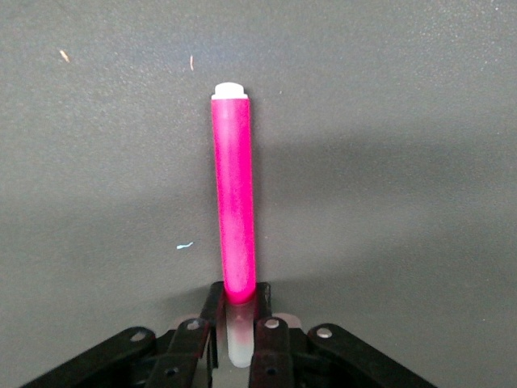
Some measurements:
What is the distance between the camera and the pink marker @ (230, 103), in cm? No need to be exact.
about 12 cm
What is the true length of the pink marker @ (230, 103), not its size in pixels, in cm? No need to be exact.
about 10 cm
